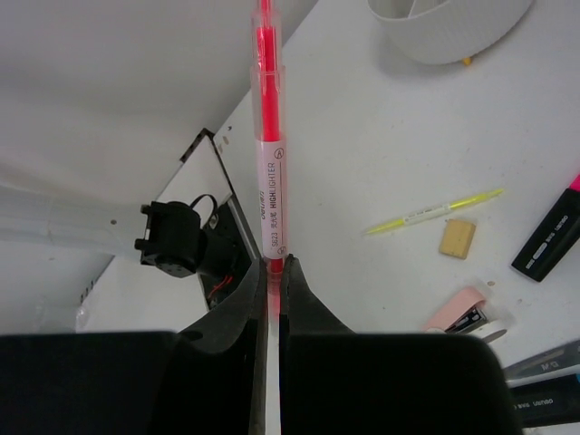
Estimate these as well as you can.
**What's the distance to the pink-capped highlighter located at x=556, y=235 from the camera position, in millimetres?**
266 mm.

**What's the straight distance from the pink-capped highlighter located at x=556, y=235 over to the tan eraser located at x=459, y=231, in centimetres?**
7.2 cm.

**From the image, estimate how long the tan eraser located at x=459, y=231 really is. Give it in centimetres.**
3.2 cm.

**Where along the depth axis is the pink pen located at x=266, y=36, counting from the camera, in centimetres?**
9.9 cm.

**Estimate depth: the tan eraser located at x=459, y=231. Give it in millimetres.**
318 mm.

